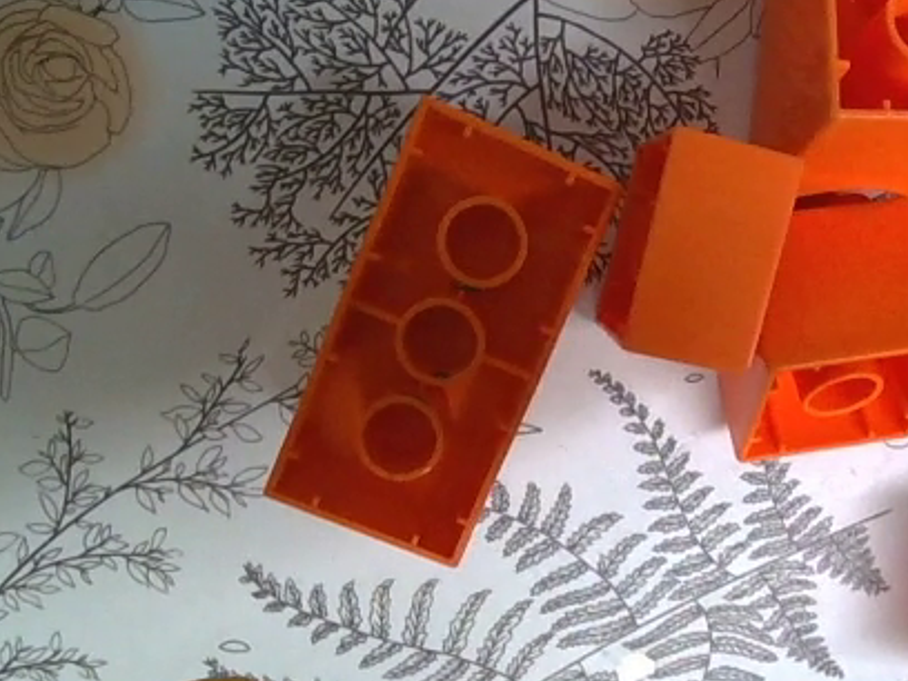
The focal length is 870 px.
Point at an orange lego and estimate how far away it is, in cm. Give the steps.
Location: (488, 225)
Edge pixels: (354, 527), (524, 140)
Size in pixels = √((524 - 354)² + (527 - 140)²) = 423 px
True size ≈ 6.3 cm
Depth = focal length × true size / size in pixels = 870 × 6.3 / 423 = 13.0 cm
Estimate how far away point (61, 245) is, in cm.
14.3
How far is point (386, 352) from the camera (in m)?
0.13
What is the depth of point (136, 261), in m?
0.14
